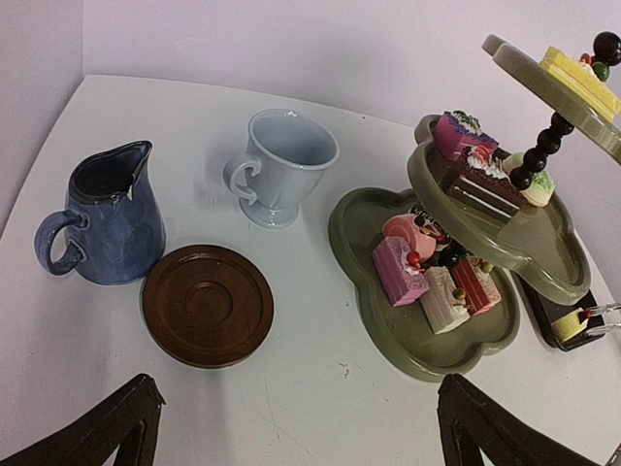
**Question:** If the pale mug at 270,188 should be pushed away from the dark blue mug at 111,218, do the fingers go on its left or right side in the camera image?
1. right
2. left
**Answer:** 2

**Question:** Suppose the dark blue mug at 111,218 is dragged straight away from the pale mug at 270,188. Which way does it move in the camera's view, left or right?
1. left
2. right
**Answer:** 1

